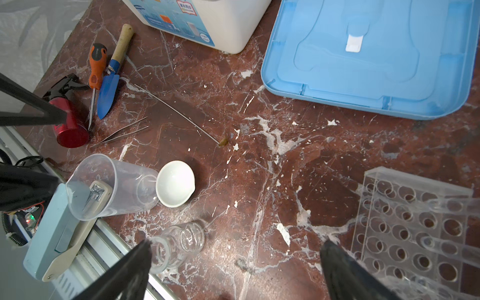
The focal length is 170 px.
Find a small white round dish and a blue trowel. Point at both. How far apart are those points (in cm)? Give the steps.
Small white round dish: pixel (175, 178), depth ≈ 27.2 cm
Blue trowel: pixel (110, 80), depth ≈ 37.1 cm
Difference in the image plane ≈ 25.7 cm
Depth difference = 37.1 - 27.2 = 9.9 cm
Total distance = sqrt(difference in the image plane^2 + depth difference^2) = sqrt(25.7^2 + 9.9^2) = 27.5 cm
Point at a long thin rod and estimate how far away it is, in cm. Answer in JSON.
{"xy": [144, 90], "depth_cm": 35.0}
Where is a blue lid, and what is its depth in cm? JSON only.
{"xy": [382, 56], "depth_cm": 23.5}
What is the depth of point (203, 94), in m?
0.31
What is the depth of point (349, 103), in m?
0.23
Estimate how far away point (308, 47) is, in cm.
26.8
